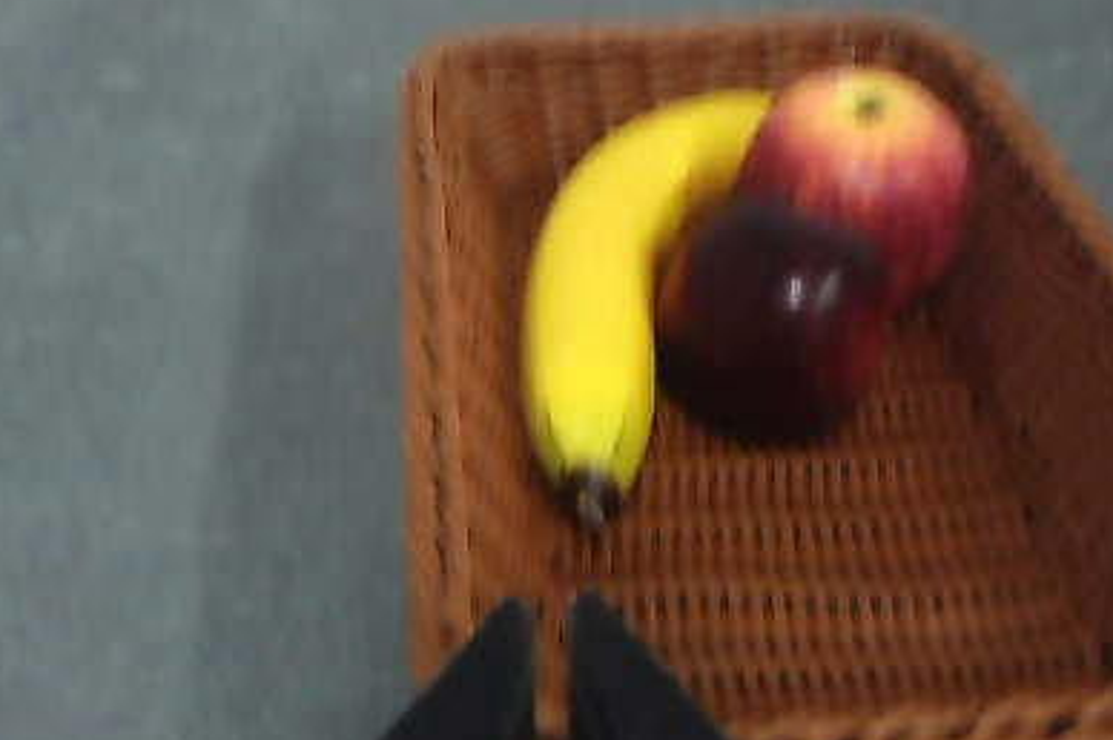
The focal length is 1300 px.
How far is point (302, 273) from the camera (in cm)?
44.2
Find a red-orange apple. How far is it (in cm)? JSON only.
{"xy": [867, 162], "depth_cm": 36.7}
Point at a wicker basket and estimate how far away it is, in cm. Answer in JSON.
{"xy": [879, 497], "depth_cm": 35.1}
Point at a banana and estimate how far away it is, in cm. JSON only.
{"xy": [603, 291], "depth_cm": 35.5}
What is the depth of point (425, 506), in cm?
27.8
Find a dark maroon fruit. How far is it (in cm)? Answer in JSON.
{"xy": [773, 322], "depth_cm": 33.4}
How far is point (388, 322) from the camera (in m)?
0.422
